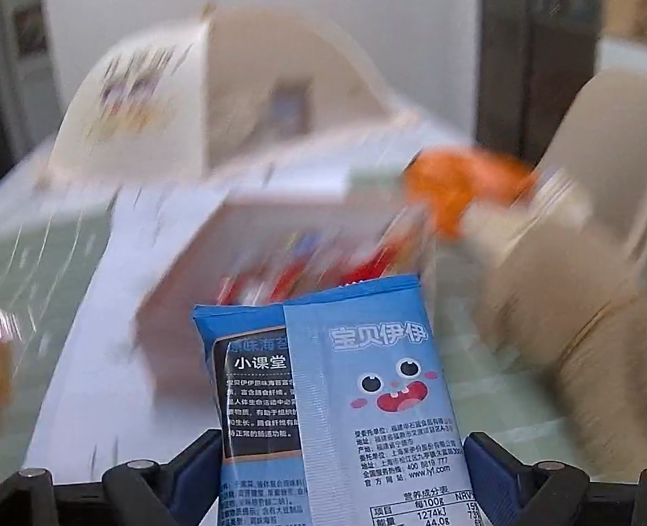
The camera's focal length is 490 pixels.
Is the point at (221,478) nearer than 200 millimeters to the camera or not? yep
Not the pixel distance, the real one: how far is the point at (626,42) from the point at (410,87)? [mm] 1121 millimeters
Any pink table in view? nope
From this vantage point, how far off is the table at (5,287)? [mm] 513 millimeters
